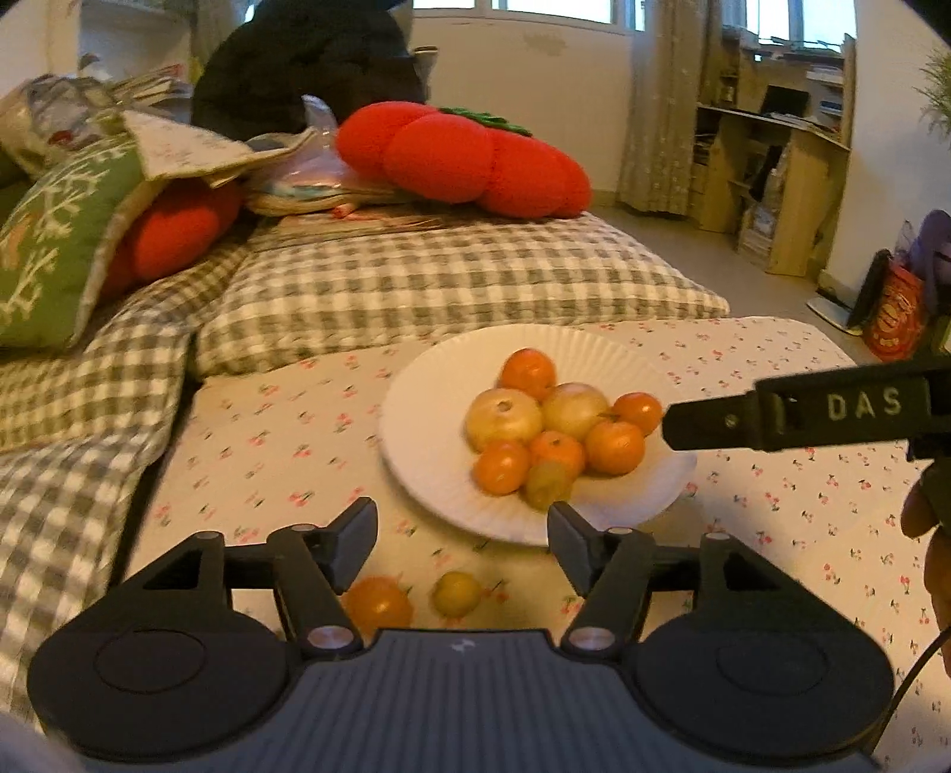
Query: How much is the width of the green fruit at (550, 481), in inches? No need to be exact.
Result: around 1 in
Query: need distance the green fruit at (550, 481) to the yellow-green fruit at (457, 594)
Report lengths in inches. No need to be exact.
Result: around 3 in
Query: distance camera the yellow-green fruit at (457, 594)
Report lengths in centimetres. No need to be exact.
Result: around 21 cm
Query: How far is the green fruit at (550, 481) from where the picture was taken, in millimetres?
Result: around 236 mm
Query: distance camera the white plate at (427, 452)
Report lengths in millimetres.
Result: around 278 mm
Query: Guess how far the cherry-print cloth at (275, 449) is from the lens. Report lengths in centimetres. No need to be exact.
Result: around 32 cm
